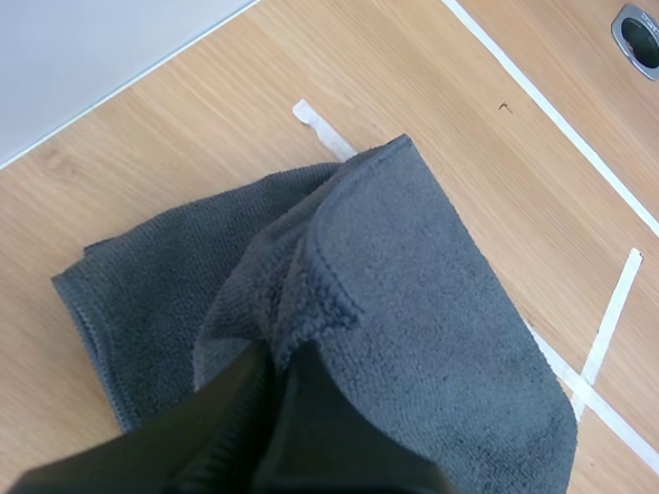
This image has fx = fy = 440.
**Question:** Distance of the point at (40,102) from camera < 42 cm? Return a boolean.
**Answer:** True

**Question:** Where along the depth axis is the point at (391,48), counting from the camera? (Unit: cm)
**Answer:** Around 27.7 cm

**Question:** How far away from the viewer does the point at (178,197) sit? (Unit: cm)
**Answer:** Around 20.0 cm

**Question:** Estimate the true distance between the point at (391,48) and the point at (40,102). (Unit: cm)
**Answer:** Around 19.9 cm

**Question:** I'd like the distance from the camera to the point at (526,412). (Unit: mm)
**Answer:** Around 207 mm

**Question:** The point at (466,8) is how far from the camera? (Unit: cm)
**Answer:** Around 31.9 cm

